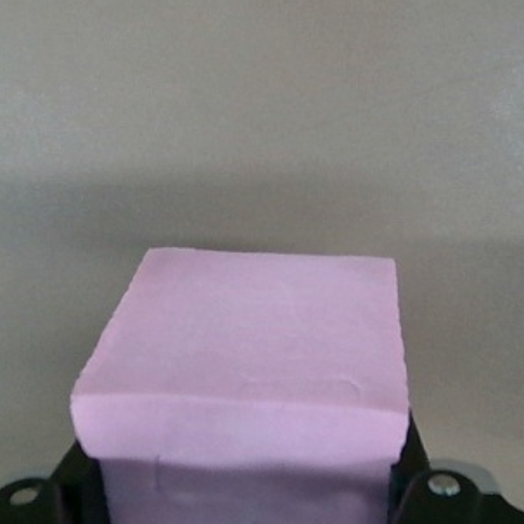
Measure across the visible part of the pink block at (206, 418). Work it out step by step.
Physical size ~ 5.9 cm
Edges: (73, 418), (407, 418)
Apparent size = 407 - 73 = 334 px
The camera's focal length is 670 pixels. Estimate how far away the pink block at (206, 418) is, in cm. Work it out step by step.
Depth = focal length * physical size / apparent size = 670 * 5.9 / 334 = 11.8 cm
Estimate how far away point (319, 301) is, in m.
0.147
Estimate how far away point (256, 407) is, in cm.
11.4
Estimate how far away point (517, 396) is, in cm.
26.9
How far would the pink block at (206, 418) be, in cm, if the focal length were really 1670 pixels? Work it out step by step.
Depth = focal length * physical size / apparent size = 1670 * 5.9 / 334 = 29.5 cm
